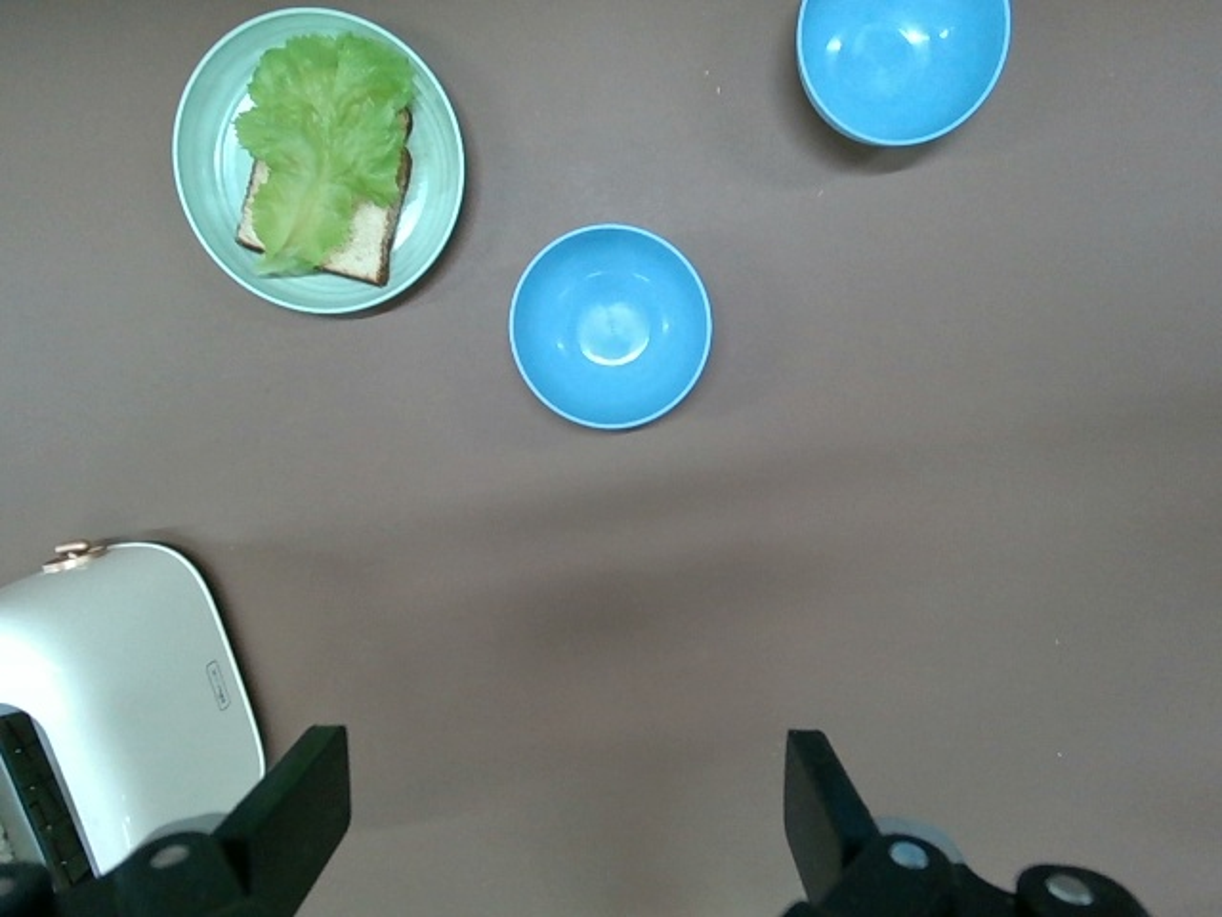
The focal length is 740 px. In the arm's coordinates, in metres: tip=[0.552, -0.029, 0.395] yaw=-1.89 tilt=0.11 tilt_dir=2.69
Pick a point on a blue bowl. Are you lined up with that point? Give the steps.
Blue bowl: at (608, 314)
Going straight down, the gripper lands at: (610, 443)
Error right in the picture ~ 0.001 m
Error up in the picture ~ 0.096 m
Picture right, in the arm's axes = (cos(yaw), sin(yaw)) = (cos(-1.89), sin(-1.89)) = (-0.314, -0.949)
Picture up, in the arm's axes = (-sin(yaw), cos(yaw)) = (0.949, -0.314)
Move = error right * picture right + error up * picture up = 0.001 * (-0.314, -0.949) + 0.096 * (0.949, -0.314) = (0.091, -0.031) m
Target = tip + move = (0.552, -0.029) + (0.091, -0.031) = (0.643, -0.060) m
Distance to move = sqrt(0.091**2 + (-0.031)**2) = 0.096 m
Lined up (within 0.02 m)? 0.096 >= 0.02, so no
